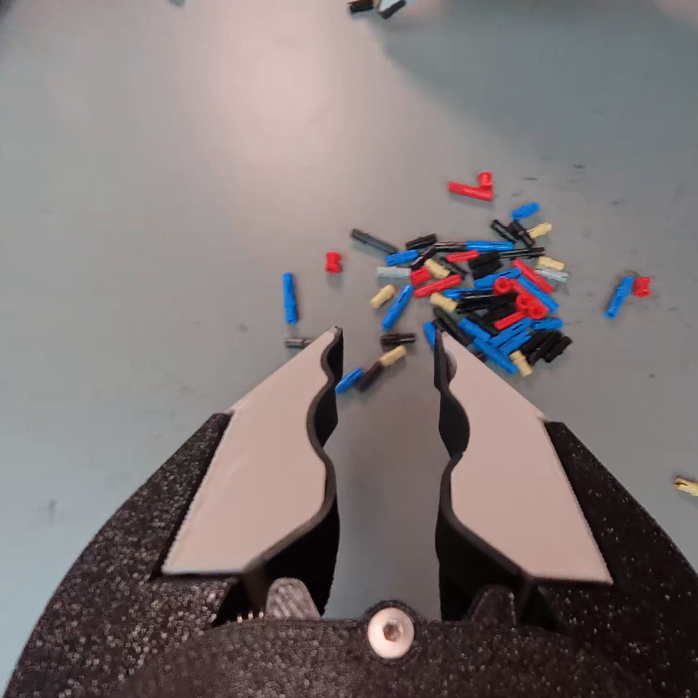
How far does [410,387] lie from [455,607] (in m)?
0.093

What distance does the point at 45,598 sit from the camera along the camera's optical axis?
155 mm

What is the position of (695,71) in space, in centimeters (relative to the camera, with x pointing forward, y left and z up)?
(23.7, -21.7, 17.2)

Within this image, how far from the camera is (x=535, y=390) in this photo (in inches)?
6.98

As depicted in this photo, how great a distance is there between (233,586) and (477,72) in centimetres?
27.8

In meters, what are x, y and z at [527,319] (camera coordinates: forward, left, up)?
(0.183, -0.087, 0.013)

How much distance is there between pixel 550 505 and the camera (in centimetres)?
6.8

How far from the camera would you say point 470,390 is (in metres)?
0.101

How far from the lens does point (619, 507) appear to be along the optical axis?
0.066m

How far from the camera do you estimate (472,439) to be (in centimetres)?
8.4

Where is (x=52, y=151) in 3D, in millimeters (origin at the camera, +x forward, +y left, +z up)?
(215, 139, 93)

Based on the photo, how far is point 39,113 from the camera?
222 mm

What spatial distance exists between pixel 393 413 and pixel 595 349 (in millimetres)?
106

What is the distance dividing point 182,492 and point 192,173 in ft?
0.595

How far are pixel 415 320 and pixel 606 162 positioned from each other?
14.8 centimetres

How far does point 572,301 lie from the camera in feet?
0.627

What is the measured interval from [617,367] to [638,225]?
0.275ft

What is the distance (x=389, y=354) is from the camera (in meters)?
0.178
